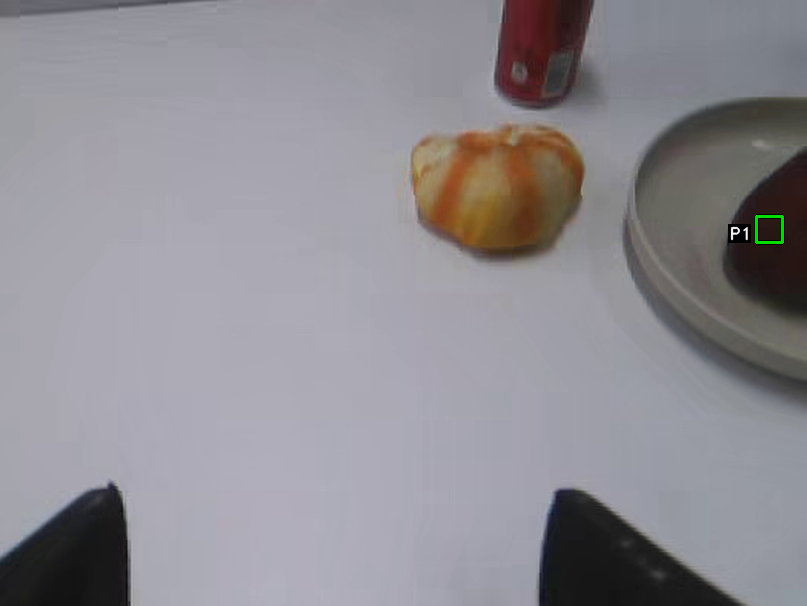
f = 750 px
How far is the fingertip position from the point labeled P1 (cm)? 36 centimeters
